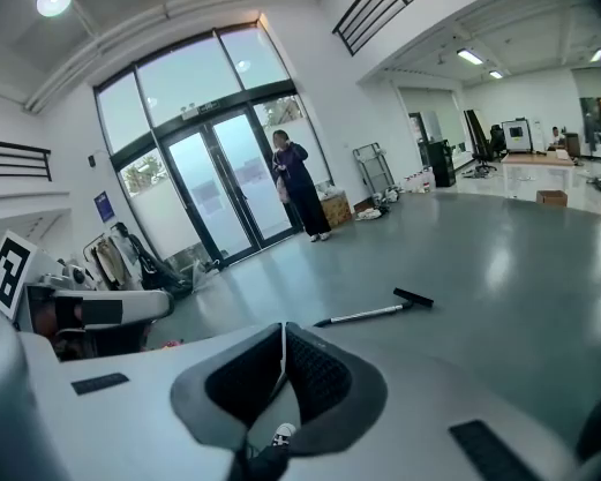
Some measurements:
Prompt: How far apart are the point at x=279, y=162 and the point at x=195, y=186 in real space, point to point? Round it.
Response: 1.5m.

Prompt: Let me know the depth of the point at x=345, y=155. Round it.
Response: 3.0m.

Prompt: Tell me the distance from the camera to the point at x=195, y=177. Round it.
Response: 2.5m.

